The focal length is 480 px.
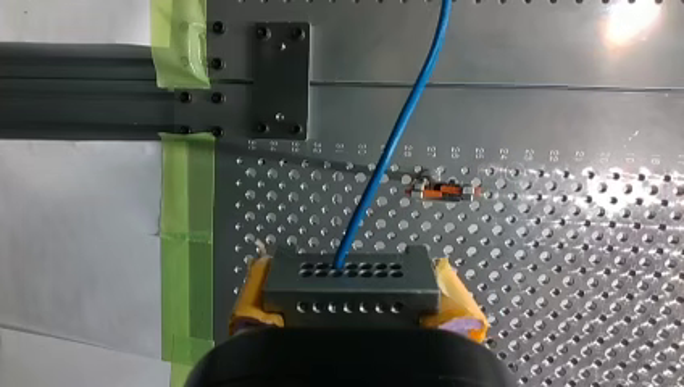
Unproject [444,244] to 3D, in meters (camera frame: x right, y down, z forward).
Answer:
(0.088, 0.032, 0.424)

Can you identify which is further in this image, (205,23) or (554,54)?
(205,23)

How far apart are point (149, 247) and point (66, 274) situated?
93 mm

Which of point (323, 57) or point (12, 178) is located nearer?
point (323, 57)

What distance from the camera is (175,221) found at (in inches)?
17.81

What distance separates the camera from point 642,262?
40.7 centimetres

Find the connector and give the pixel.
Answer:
[352, 282]

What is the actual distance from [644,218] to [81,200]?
50.2 cm

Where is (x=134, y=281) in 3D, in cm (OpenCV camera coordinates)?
(-19.9, 7.1, 46.4)

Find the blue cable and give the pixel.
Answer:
(387, 152)

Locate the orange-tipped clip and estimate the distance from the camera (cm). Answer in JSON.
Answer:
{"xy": [442, 192], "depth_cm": 26.8}

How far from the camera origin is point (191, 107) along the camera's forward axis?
44.0 centimetres

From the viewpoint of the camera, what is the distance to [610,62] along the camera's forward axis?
39.4 cm

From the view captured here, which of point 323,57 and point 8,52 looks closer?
point 323,57

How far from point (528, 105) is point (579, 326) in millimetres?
193

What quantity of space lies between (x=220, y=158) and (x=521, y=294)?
29.2 centimetres

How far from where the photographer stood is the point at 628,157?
40.0 cm

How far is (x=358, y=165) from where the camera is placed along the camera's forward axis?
42.7 centimetres

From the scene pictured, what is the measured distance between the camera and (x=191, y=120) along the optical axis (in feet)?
1.447

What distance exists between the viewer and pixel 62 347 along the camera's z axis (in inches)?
19.09
